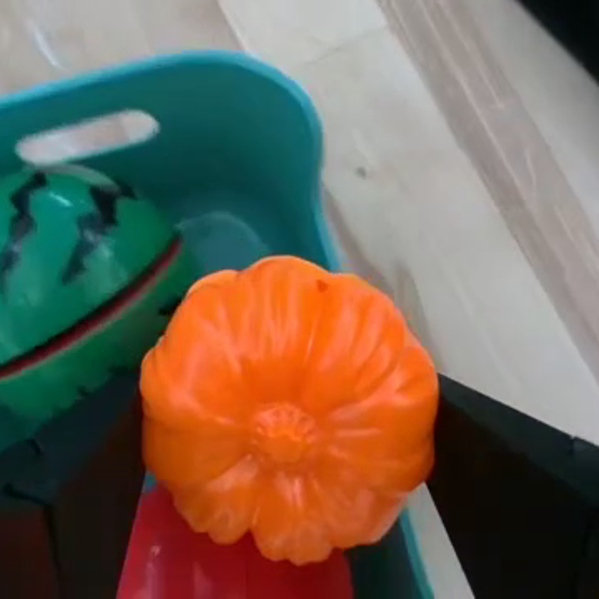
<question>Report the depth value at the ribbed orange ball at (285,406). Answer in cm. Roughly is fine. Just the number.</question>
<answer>9</answer>
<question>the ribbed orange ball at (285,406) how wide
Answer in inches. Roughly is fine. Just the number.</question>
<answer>2</answer>
